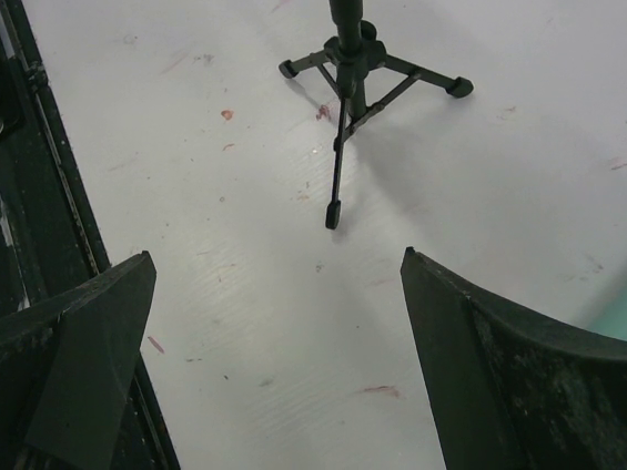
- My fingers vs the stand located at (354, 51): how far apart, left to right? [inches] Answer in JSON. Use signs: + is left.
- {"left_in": -1.8}
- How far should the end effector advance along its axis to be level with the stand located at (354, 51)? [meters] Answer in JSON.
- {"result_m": 0.171}
